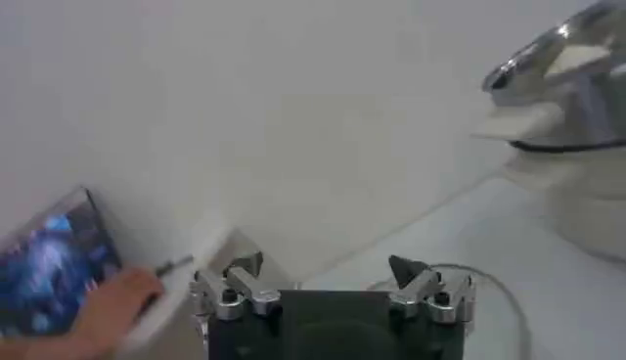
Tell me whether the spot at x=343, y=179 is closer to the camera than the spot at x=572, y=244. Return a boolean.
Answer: false
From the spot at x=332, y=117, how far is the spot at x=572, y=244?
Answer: roughly 17.3 in
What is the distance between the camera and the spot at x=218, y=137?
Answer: roughly 26.9 in
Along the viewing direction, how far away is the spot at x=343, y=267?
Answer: roughly 27.3 in
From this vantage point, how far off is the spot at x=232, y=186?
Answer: roughly 27.8 in
